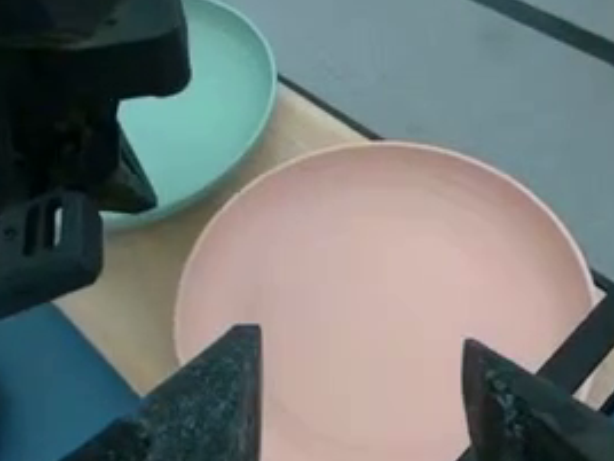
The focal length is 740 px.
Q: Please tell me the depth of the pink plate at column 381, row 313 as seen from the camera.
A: Its depth is about 14.9 inches.
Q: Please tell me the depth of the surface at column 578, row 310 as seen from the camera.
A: Its depth is about 14.3 inches.
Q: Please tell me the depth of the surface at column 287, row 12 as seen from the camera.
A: Its depth is about 75.9 inches.
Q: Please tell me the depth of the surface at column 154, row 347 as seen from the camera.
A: Its depth is about 14.8 inches.
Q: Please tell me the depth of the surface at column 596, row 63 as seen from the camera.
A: Its depth is about 67.8 inches.
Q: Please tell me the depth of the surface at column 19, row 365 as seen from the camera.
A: Its depth is about 16.5 inches.
